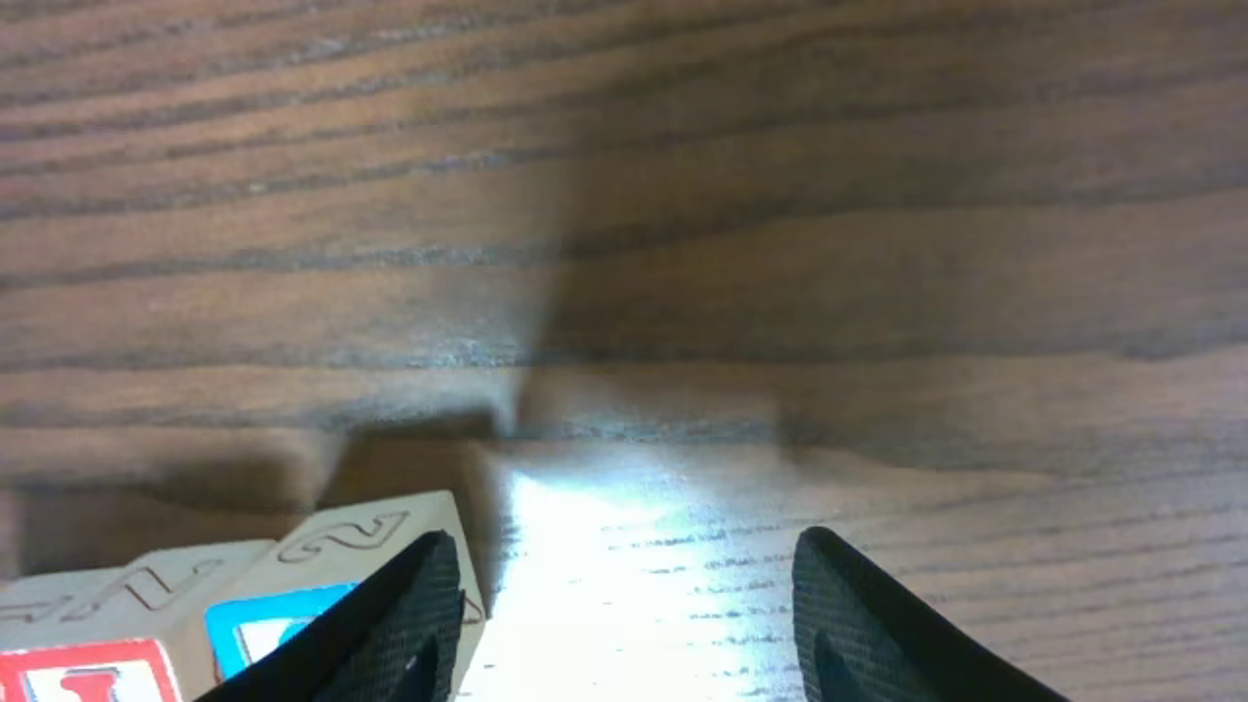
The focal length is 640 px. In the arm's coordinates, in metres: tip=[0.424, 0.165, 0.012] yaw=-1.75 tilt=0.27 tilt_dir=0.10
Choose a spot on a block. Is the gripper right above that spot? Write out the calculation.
Block: pixel (119, 650)
Going straight down, the gripper lands at: (627, 516)
Offset right in the image ≈ -0.076 m
Offset up in the image ≈ -0.011 m
Image right, in the arm's axes = (cos(yaw), sin(yaw)) = (cos(-1.75), sin(-1.75)) = (-0.178, -0.984)
Image up, in the arm's axes = (-sin(yaw), cos(yaw)) = (0.984, -0.178)
Move = offset right × image right + offset up × image up = -0.076 × (-0.178, -0.984) + (-0.011) × (0.984, -0.178) = (0.003, 0.077) m
Goal = tip + move = (0.424, 0.165) + (0.003, 0.077) = (0.427, 0.242) m
Distance to move = √(0.003² + 0.077²) = 0.077 m
Lined up (within 0.02 m)? 0.077 ≥ 0.02, so no
